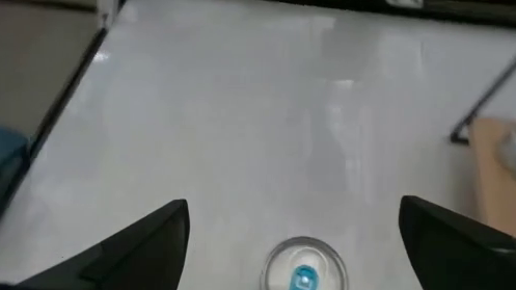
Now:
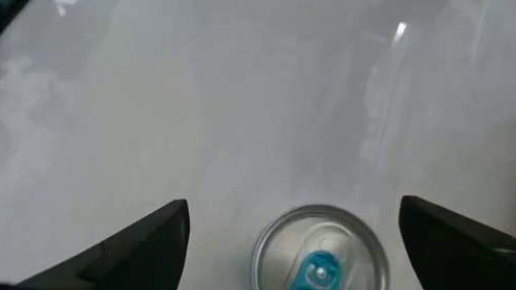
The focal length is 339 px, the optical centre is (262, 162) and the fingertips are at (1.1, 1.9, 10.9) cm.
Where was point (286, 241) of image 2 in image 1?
[279, 263]
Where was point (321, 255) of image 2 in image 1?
[303, 268]
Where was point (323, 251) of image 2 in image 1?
[304, 265]
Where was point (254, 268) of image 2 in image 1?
[263, 283]
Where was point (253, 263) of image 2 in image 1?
[262, 280]
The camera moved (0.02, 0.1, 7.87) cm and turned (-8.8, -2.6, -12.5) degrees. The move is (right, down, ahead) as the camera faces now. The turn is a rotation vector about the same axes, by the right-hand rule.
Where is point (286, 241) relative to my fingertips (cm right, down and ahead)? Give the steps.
In image 1: (279, 263)
Lens distortion: small
Without the rotation = (279, 263) rotated by (8.8, 2.6, 12.5) degrees = (278, 212)
Parallax in y = 212 - 241 = -29 px
Pixels from centre = 212 - 162 = 50 px
Depth = (focal length * move down - pixels from centre * move ahead) / parallax = (339 * 0.1 - 50 * 7.87) / (-29) = (33.9 - 393.5) / (-29) = -359.6 / (-29) = 12.4 cm
Right of the camera = (x - centre x) * depth / focal length = (286 - 262) * 12.4 / 339 = 0.9 cm
Down from the camera = (y - centre y) * depth / focal length = (241 - 162) * 12.4 / 339 = 2.9 cm
Offset = (right, down, depth) - fingertips = (0.9, 2.9, 12.4) - (1.1, 1.9, 10.9) = (-0.2, 1.0, 1.5) cm
Between the fingers? maybe
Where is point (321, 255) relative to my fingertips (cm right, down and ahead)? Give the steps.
In image 1: (303, 268)
Lens distortion: small
Without the rotation = (303, 268) rotated by (8.8, 2.6, 12.5) degrees = (299, 222)
Parallax in y = 222 - 255 = -33 px
Pixels from centre = 222 - 162 = 60 px
Depth = (focal length * move down - pixels from centre * move ahead) / parallax = (339 * 0.1 - 60 * 7.87) / (-33) = (33.9 - 472.2) / (-33) = -438.3 / (-33) = 13.3 cm
Right of the camera = (x - centre x) * depth / focal length = (321 - 262) * 13.3 / 339 = 2.3 cm
Down from the camera = (y - centre y) * depth / focal length = (255 - 162) * 13.3 / 339 = 3.6 cm
Offset = (right, down, depth) - fingertips = (2.3, 3.6, 13.3) - (1.1, 1.9, 10.9) = (1.2, 1.7, 2.4) cm
Between the fingers? no
